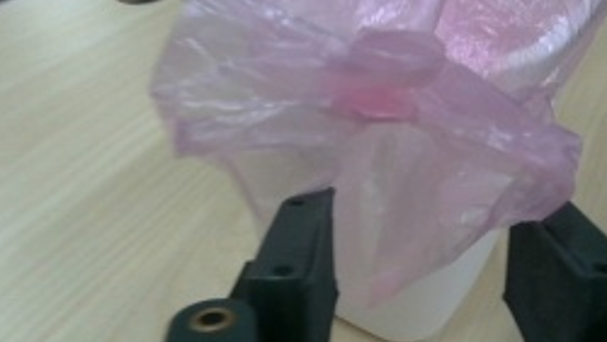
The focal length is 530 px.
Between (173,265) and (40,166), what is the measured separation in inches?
4.82

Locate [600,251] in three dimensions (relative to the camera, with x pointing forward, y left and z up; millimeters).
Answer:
(72, -44, -12)

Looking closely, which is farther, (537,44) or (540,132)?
(537,44)

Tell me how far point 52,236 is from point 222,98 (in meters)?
0.233

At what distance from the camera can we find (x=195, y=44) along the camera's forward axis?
0.112m

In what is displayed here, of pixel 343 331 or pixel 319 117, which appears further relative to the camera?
pixel 343 331

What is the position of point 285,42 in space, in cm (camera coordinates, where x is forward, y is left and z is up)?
(10.0, 0.3, 2.4)

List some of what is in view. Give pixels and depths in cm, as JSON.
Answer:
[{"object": "bin", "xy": [413, 309], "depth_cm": 21.9}, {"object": "bag", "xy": [413, 47], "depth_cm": 8.9}]

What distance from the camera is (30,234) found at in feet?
0.995

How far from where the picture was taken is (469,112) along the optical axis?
0.083m

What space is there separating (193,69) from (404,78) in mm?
45

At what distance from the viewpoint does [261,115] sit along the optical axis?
0.329 ft

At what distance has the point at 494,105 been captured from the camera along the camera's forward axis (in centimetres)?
8.3

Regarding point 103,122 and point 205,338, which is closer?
point 205,338

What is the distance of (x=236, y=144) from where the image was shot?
0.334 feet

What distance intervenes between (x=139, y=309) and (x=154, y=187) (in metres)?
0.083

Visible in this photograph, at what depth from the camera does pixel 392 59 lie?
89 millimetres

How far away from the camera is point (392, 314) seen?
0.731ft
